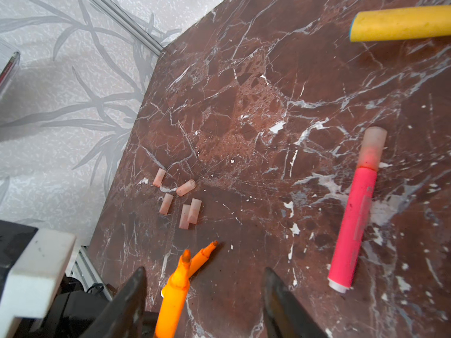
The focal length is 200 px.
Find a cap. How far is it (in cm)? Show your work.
Position in the image: (373, 143)
Edges: (367, 167), (377, 126)
Apparent size = √((377 − 367)² + (167 − 126)²) = 42 px
Real size ≈ 3.6 cm
Depth = focal length × real size / apparent size = 200 × 3.6 / 42 = 17.1 cm
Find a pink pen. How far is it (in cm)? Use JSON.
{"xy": [355, 223], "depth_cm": 16.6}
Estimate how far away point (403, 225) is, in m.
0.156
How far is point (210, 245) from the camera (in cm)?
27.1
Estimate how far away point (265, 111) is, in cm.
29.3
